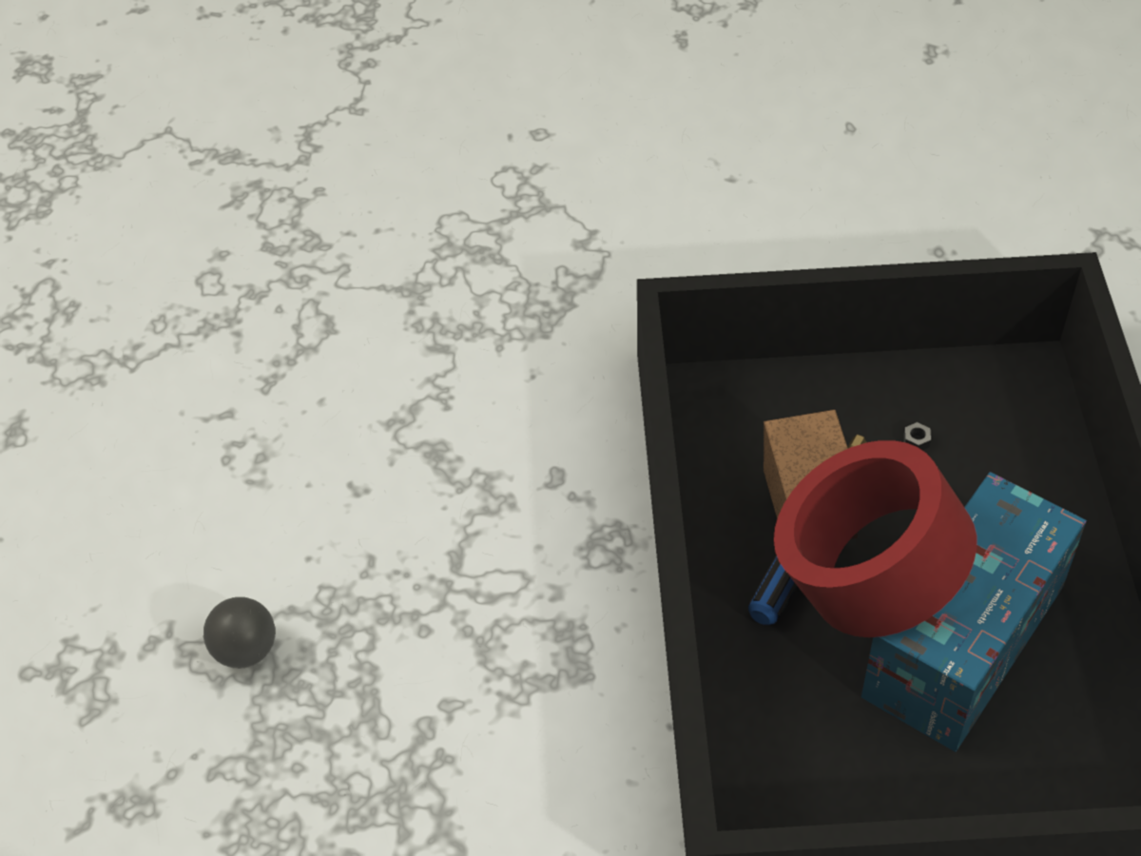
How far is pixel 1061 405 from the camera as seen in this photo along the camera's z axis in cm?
112.0

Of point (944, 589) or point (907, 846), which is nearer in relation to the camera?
point (907, 846)

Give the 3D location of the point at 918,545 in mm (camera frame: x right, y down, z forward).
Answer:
(184, 62, 894)

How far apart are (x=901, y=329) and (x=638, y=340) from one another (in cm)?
17.7

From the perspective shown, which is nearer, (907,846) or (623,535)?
(907,846)

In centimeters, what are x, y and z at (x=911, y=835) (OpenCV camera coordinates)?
(17.2, 20.6, 85.9)

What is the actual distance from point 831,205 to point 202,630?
54.7cm

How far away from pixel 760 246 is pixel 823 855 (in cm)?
50.1

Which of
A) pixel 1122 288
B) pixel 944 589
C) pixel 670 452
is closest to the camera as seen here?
pixel 944 589

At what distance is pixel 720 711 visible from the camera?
3.239 feet

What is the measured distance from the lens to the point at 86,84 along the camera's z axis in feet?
4.462

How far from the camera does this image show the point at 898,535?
1.060 metres

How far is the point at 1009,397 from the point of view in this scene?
3.693 ft

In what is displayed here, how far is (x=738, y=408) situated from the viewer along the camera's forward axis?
3.699 ft

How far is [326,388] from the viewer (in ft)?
3.786

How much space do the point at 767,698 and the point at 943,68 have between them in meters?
0.589

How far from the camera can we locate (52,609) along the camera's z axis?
1.050 metres

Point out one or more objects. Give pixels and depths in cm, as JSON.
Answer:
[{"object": "nut", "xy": [919, 432], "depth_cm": 110.5}, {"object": "box", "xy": [981, 617], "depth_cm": 93.8}]
